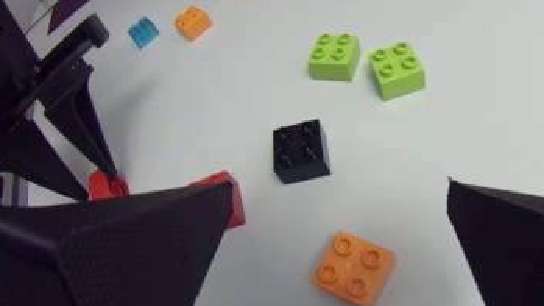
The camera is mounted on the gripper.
What's the depth to the orange four-stud brick seen at column 354, row 266?
16.6 centimeters.
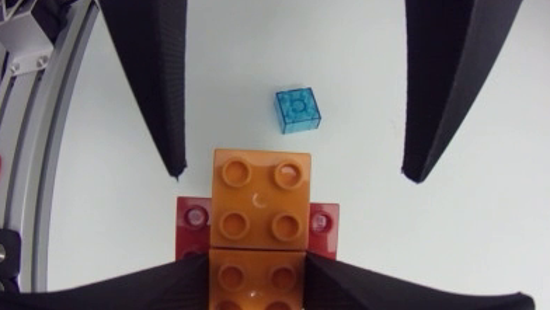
What's the depth to the point at column 441, row 174?
26.9 centimeters.
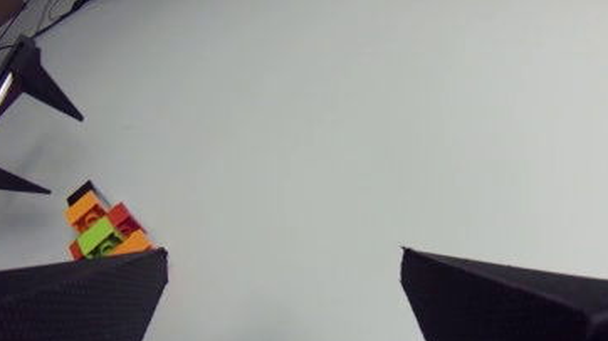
What's the depth to the bricks seen at column 103, row 227?
26.1 centimeters.
